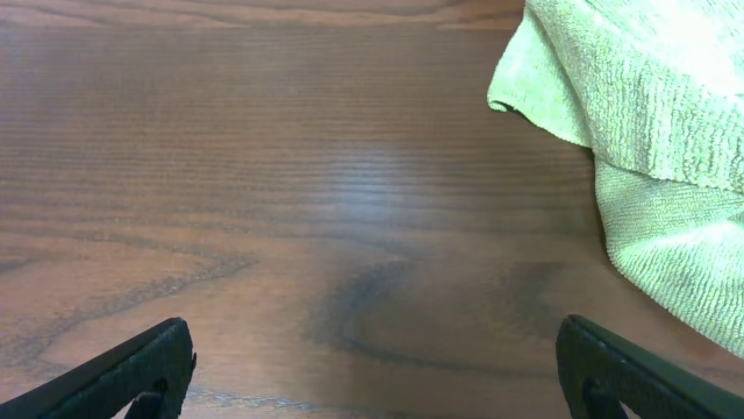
The gripper tips — how far from the cloth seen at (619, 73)?
Answer: It's 175mm.
